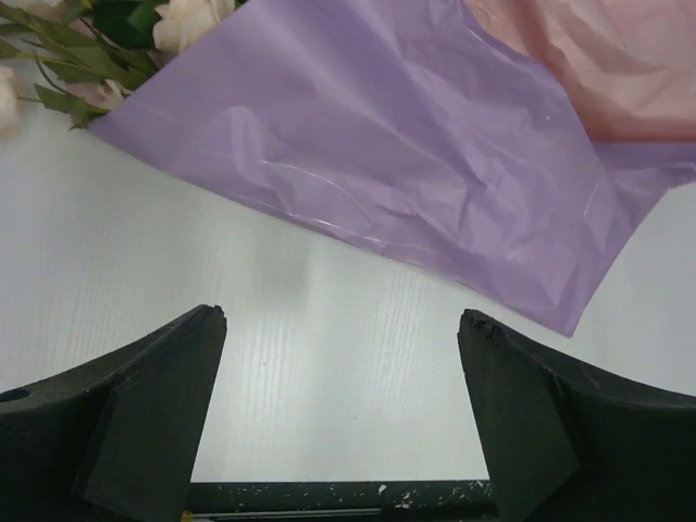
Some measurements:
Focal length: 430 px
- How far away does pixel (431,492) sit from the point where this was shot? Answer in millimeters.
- 367 mm
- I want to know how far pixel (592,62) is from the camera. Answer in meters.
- 0.327 m
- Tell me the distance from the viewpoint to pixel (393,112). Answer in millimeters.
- 276 mm
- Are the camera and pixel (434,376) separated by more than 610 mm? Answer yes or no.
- No
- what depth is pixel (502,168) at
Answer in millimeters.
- 332 mm
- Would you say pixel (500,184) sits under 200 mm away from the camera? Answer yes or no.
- No
